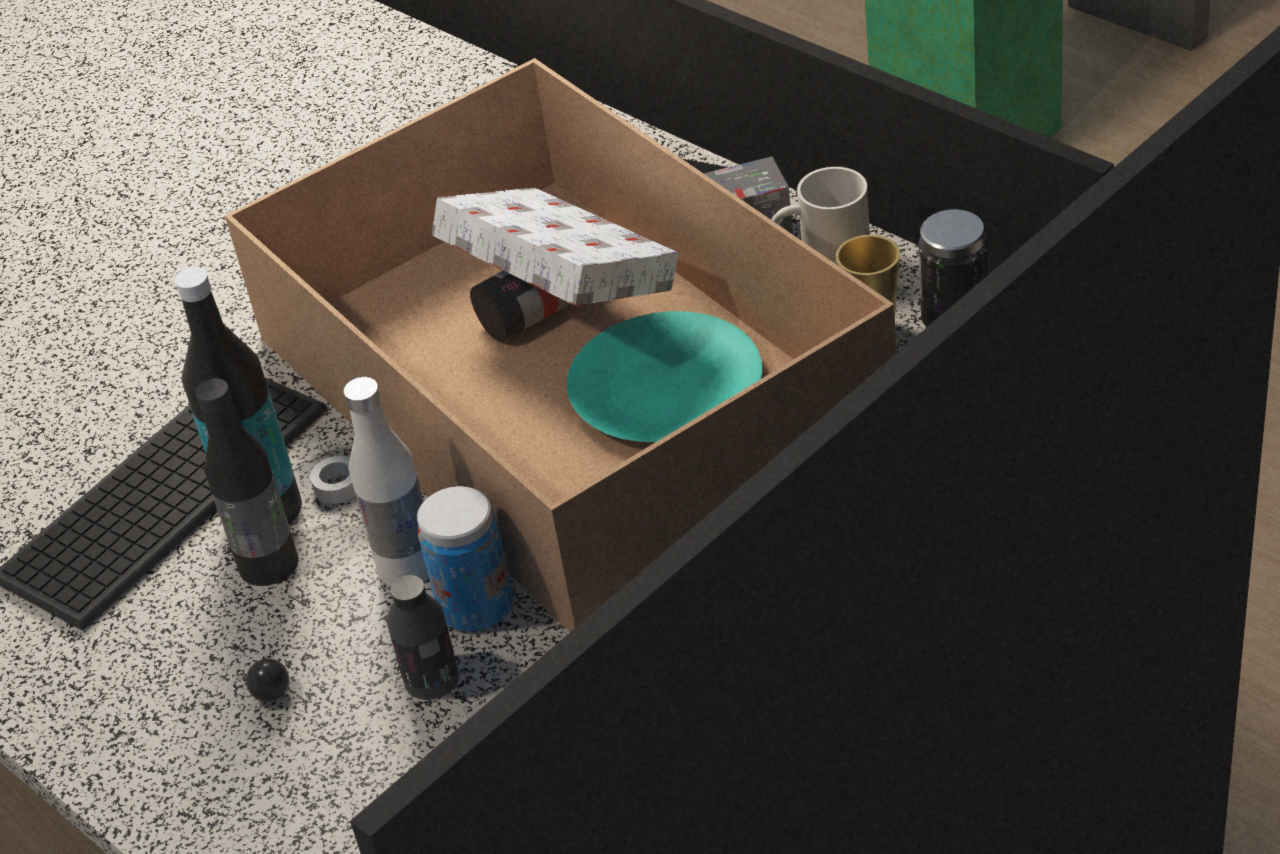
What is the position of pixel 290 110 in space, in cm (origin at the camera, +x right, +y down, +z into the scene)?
(-43.4, -39.3, 281.0)

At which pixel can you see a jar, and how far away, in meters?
(950, 260), 2.282 meters

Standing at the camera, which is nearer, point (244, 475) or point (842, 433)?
point (842, 433)

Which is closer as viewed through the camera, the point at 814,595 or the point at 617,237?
the point at 814,595

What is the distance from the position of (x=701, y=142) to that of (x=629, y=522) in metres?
0.826

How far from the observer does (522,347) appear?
241.8 centimetres

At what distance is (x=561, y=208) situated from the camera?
2.413 m

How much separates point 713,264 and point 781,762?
29.30 inches

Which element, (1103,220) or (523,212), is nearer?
(1103,220)

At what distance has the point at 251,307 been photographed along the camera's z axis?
2.528 m

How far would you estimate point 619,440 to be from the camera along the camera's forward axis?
7.524 feet

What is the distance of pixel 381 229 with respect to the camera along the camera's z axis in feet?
8.219

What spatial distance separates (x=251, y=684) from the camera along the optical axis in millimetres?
2069

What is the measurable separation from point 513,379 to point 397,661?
0.425 metres

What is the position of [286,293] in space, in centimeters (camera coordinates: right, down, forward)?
(-36.3, -13.7, 232.5)

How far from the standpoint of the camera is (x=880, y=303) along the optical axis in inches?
84.69

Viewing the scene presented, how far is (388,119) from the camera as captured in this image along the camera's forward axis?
2771 millimetres

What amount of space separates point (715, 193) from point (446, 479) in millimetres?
412
